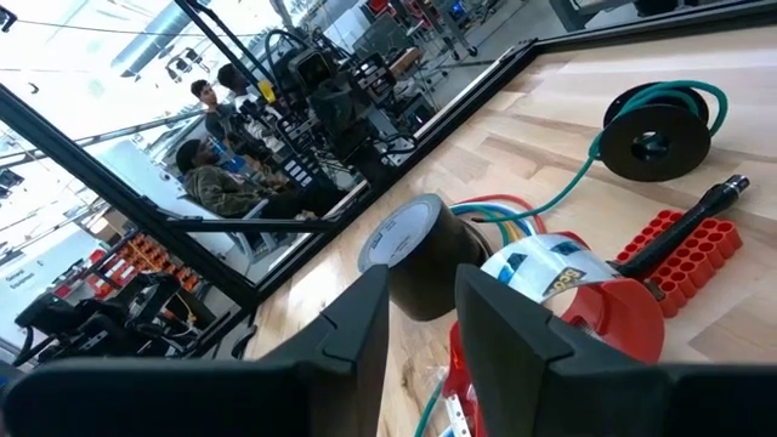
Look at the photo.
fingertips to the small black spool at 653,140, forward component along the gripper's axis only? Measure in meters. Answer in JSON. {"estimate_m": 0.198}
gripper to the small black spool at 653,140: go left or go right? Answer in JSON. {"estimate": "right"}
